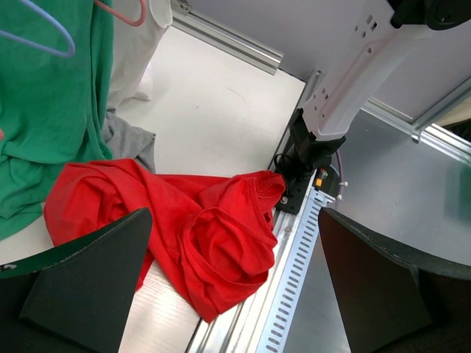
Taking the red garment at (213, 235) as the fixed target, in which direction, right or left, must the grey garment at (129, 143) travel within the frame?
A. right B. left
A
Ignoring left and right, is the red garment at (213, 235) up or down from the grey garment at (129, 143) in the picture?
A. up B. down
B
